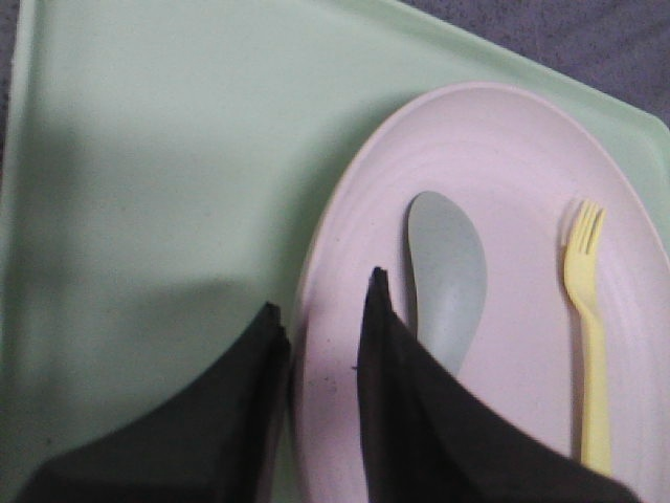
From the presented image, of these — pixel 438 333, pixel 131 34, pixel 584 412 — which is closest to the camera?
pixel 131 34

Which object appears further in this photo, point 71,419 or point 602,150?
point 602,150

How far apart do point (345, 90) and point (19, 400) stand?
14.1 centimetres

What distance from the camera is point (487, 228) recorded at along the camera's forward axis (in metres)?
0.223

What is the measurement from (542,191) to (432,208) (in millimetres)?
86

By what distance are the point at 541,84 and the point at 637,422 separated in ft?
0.592

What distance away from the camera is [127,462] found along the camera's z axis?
0.060 m

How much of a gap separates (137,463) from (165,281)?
3.39 inches

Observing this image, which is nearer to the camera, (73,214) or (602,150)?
(73,214)

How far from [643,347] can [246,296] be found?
0.731 feet

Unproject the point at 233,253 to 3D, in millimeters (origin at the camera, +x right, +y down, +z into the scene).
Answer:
(-31, 8, 155)

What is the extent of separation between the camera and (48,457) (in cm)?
11.8

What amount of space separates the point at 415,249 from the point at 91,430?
0.111 metres

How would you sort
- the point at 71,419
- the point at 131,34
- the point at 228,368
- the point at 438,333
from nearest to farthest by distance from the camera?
the point at 228,368
the point at 71,419
the point at 131,34
the point at 438,333

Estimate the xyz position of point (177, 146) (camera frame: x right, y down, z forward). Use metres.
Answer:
(-0.047, -0.024, 0.152)

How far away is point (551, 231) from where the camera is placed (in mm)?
251

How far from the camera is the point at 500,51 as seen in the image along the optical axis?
0.246m

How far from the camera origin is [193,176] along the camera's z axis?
153mm

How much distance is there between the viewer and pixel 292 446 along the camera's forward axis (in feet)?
0.420

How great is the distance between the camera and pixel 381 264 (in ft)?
0.587

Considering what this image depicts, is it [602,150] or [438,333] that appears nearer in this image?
[438,333]

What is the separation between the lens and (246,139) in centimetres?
16.5

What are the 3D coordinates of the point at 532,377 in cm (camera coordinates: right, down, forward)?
(8.4, 6.4, 22.1)
